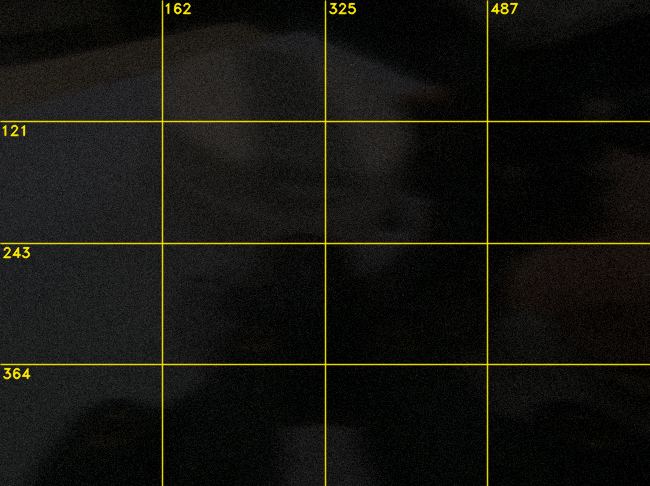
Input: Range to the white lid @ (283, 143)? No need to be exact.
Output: around 120 mm
